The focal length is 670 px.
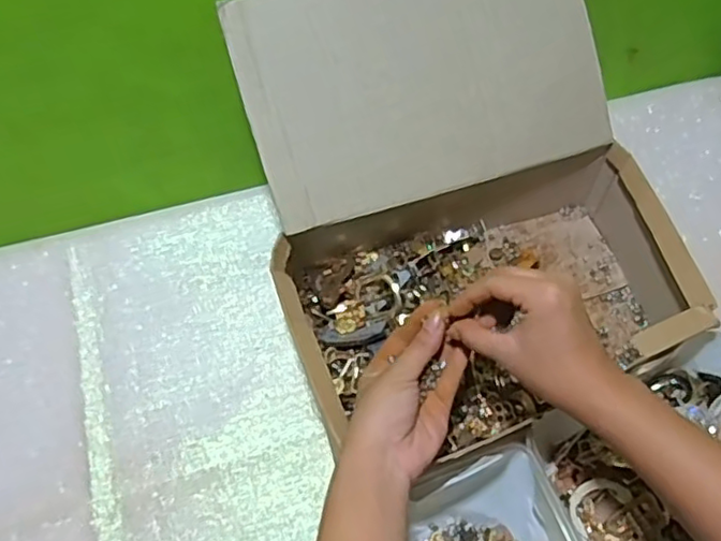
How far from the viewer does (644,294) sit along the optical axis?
2.035ft

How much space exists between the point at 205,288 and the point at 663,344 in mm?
422

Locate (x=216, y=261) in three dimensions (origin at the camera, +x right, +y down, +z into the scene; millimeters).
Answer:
(-138, -10, 687)

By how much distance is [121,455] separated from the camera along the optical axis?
588 millimetres

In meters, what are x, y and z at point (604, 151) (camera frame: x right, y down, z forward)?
(0.234, -0.114, 0.613)

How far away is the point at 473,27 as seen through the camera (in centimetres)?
57.6

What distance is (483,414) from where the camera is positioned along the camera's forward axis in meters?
0.530

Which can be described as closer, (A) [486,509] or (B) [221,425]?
(A) [486,509]

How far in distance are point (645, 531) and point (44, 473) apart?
0.469 meters

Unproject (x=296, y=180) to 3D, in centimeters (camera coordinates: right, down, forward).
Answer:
(-5.0, -7.4, 55.8)

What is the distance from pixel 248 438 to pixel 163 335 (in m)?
0.131

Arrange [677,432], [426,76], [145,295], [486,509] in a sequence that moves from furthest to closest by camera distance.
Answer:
[145,295] > [426,76] > [486,509] > [677,432]

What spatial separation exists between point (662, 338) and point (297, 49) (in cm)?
37.9

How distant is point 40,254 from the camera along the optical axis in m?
0.703

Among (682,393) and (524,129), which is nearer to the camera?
(682,393)

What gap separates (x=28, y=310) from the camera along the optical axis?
67.0cm

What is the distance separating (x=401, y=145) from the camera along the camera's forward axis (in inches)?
22.63

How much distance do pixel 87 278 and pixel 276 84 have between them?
0.906 ft

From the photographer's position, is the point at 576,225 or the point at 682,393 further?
the point at 576,225

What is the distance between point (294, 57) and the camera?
55.1 centimetres

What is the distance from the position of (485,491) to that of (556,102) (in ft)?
1.116

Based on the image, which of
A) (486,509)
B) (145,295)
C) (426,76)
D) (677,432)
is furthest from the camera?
(145,295)

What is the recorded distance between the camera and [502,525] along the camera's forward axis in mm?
516
